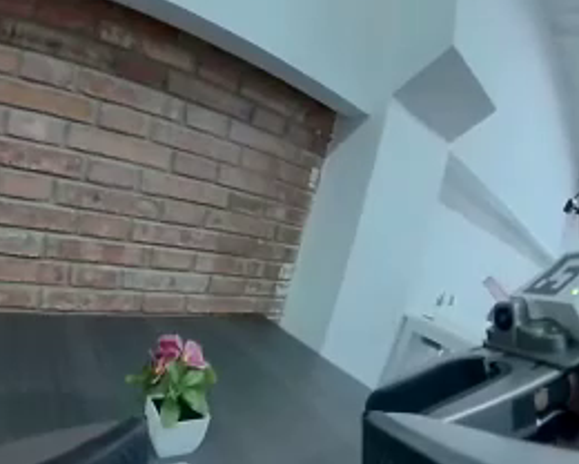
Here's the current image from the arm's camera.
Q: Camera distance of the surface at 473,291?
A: roughly 87.7 inches
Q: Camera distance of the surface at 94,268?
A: roughly 26.4 inches
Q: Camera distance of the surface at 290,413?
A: roughly 21.6 inches
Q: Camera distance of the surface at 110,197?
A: roughly 26.3 inches
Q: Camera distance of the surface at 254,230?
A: roughly 37.2 inches
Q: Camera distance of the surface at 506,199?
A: roughly 71.8 inches
